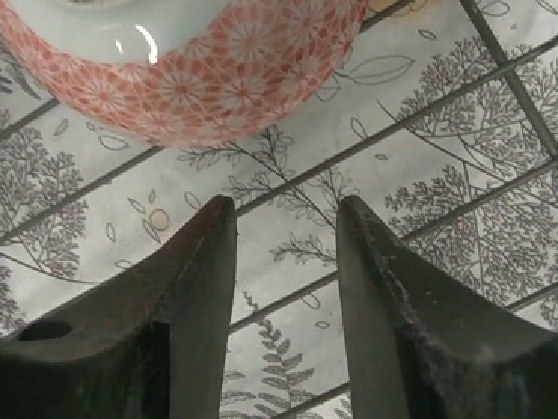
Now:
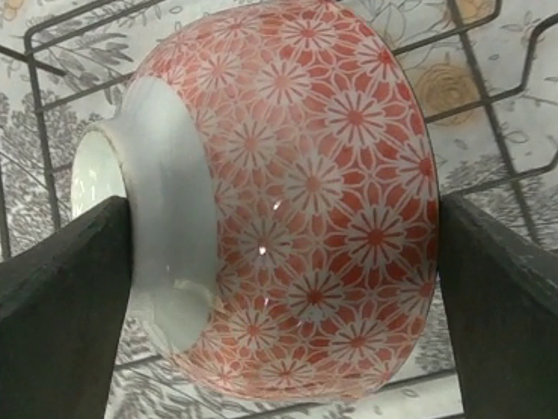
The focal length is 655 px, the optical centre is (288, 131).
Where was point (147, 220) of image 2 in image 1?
moved
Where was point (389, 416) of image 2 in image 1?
hidden
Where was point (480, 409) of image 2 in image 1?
on the gripper
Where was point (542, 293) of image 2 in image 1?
on the gripper
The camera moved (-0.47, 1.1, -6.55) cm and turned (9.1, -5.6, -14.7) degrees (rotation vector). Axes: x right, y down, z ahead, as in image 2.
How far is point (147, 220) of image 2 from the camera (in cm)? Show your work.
Match in image 1: it moved, so can't triangulate
Depth by eye ≈ 13.2 cm
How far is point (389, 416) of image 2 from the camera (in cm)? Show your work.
Match in image 1: hidden, so can't triangulate
Depth by eye ≈ 25.7 cm
